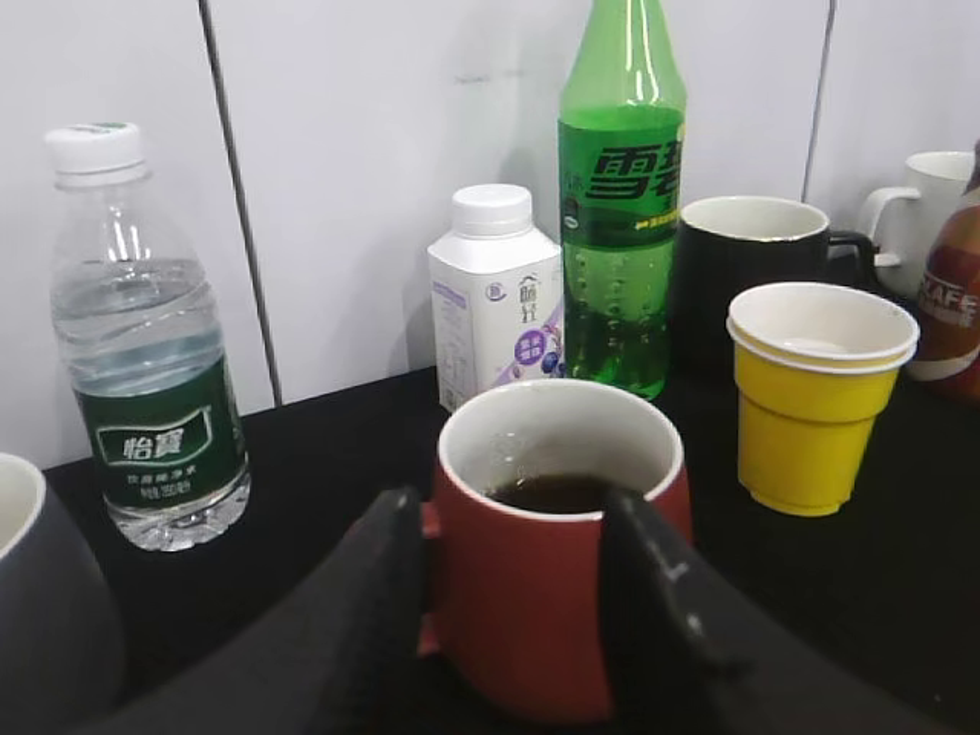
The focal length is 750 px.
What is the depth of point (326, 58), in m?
0.37
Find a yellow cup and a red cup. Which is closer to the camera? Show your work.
Yellow cup: pixel (807, 395), depth ≈ 30.0 cm
Red cup: pixel (559, 542), depth ≈ 21.4 cm
Depths: 21.4 < 30.0
Closer to the camera: red cup
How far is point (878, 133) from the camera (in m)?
0.58
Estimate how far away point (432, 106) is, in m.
0.40
